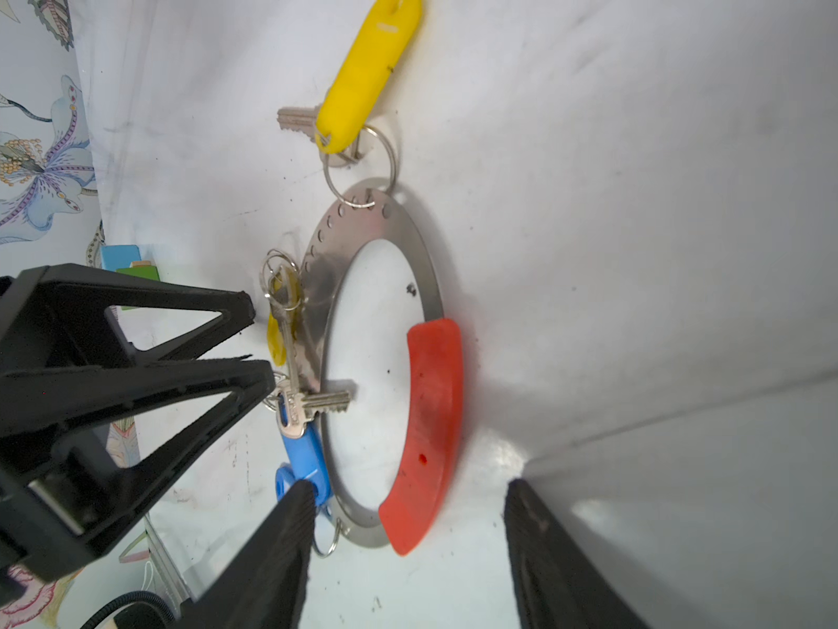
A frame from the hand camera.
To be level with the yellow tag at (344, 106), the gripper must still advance 56mm.
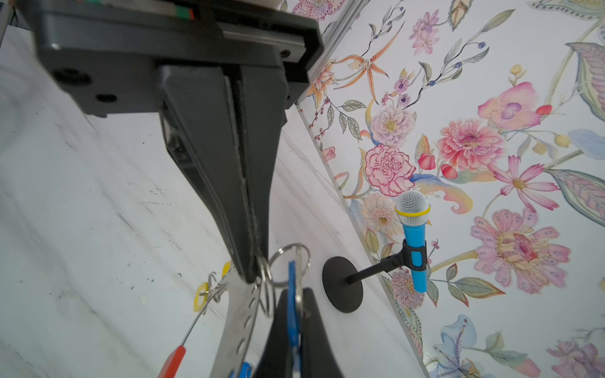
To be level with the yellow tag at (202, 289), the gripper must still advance 173mm.
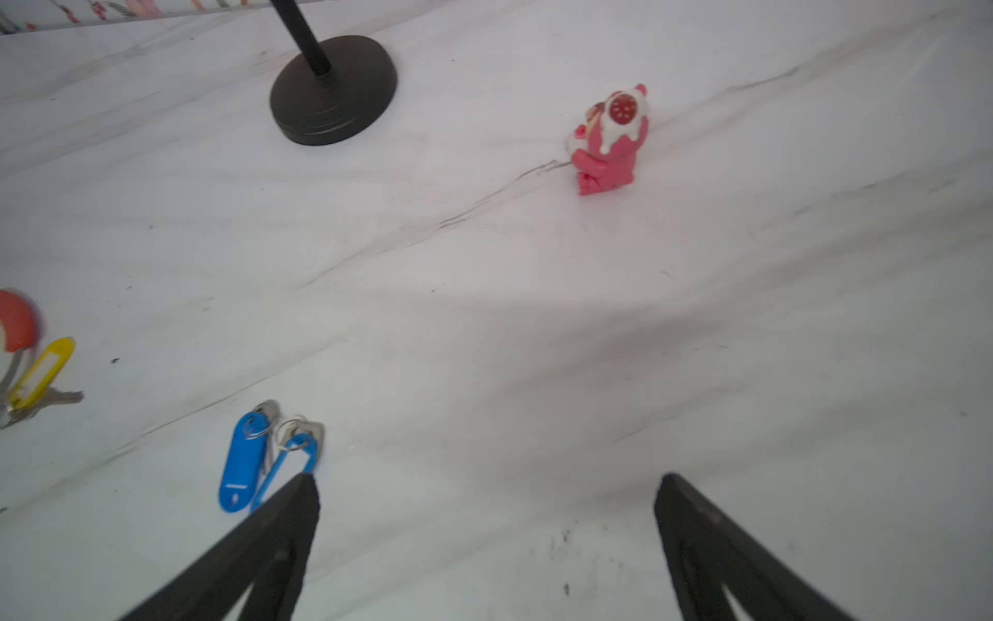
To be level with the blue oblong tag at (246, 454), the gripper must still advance 78mm.
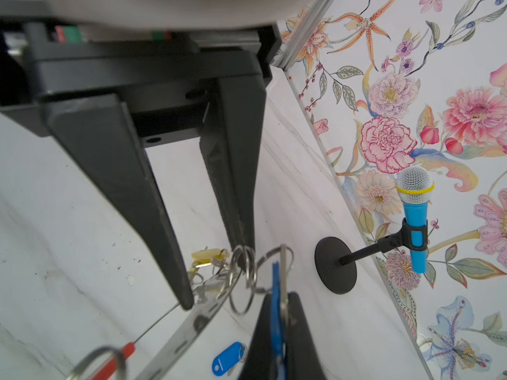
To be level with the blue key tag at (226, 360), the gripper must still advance 120mm.
